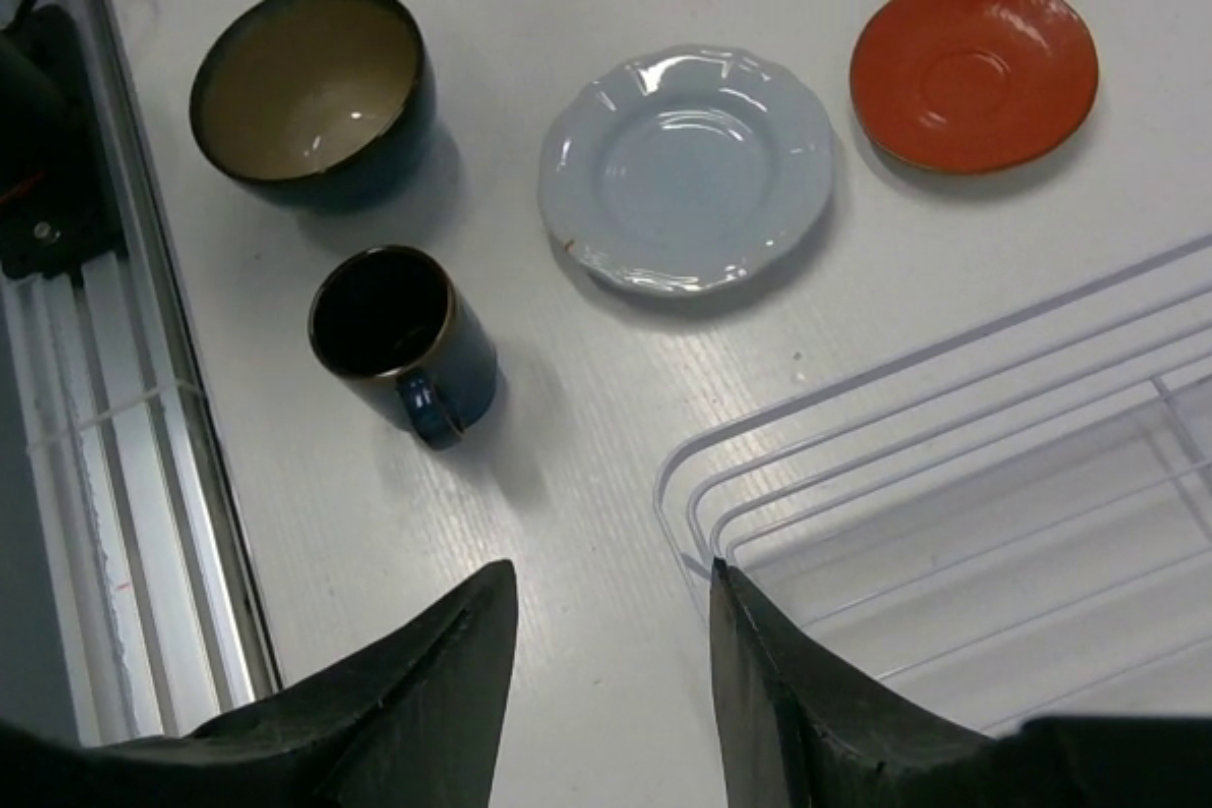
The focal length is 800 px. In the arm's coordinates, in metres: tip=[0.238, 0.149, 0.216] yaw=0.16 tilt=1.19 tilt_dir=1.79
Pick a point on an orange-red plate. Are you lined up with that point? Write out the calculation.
Orange-red plate: pixel (968, 86)
Spot straight below the gripper: (699, 674)
Gap right in the image: about 0.141 m
Gap up in the image: about 0.286 m
Image right, in the arm's axes = (cos(yaw), sin(yaw)) = (cos(0.16), sin(0.16)) = (0.987, 0.159)
Image up, in the arm's axes = (-sin(yaw), cos(yaw)) = (-0.159, 0.987)
Move = gap right * image right + gap up * image up = 0.141 * (0.987, 0.159) + 0.286 * (-0.159, 0.987) = (0.094, 0.305) m
New position = tip + move = (0.238, 0.149) + (0.094, 0.305) = (0.332, 0.454) m
Length of the move = sqrt(0.094^2 + 0.305^2) = 0.319 m
Lined up (within 0.02 m)? 0.319 >= 0.02, so no
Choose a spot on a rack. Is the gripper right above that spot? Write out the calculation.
Rack: pixel (1013, 517)
Spot straight below the gripper: (699, 674)
Gap right in the image: about 0.137 m
Gap up in the image: about 0.065 m
Image right, in the arm's axes = (cos(yaw), sin(yaw)) = (cos(0.16), sin(0.16)) = (0.987, 0.159)
Image up, in the arm's axes = (-sin(yaw), cos(yaw)) = (-0.159, 0.987)
Move = gap right * image right + gap up * image up = 0.137 * (0.987, 0.159) + 0.065 * (-0.159, 0.987) = (0.125, 0.086) m
New position = tip + move = (0.238, 0.149) + (0.125, 0.086) = (0.363, 0.235) m
Length of the move = sqrt(0.125^2 + 0.086^2) = 0.152 m
Lined up (within 0.02 m)? 0.152 >= 0.02, so no
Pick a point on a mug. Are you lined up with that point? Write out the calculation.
Mug: pixel (393, 330)
Spot straight below the gripper: (699, 674)
Gap right in the image: about -0.136 m
Gap up in the image: about 0.153 m
Image right, in the arm's axes = (cos(yaw), sin(yaw)) = (cos(0.16), sin(0.16)) = (0.987, 0.159)
Image up, in the arm's axes = (-sin(yaw), cos(yaw)) = (-0.159, 0.987)
Move = gap right * image right + gap up * image up = -0.136 * (0.987, 0.159) + 0.153 * (-0.159, 0.987) = (-0.159, 0.129) m
New position = tip + move = (0.238, 0.149) + (-0.159, 0.129) = (0.079, 0.278) m
Length of the move = sqrt((-0.159)^2 + 0.129^2) = 0.205 m
Lined up (within 0.02 m)? 0.205 >= 0.02, so no
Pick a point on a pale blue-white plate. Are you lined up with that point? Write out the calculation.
Pale blue-white plate: pixel (688, 167)
Spot straight below the gripper: (699, 674)
Gap right in the image: about 0.000 m
Gap up in the image: about 0.254 m
Image right, in the arm's axes = (cos(yaw), sin(yaw)) = (cos(0.16), sin(0.16)) = (0.987, 0.159)
Image up, in the arm's axes = (-sin(yaw), cos(yaw)) = (-0.159, 0.987)
Move = gap right * image right + gap up * image up = 0.000 * (0.987, 0.159) + 0.254 * (-0.159, 0.987) = (-0.040, 0.251) m
New position = tip + move = (0.238, 0.149) + (-0.040, 0.251) = (0.198, 0.400) m
Length of the move = sqrt((-0.040)^2 + 0.251^2) = 0.254 m
Lined up (within 0.02 m)? 0.254 >= 0.02, so no
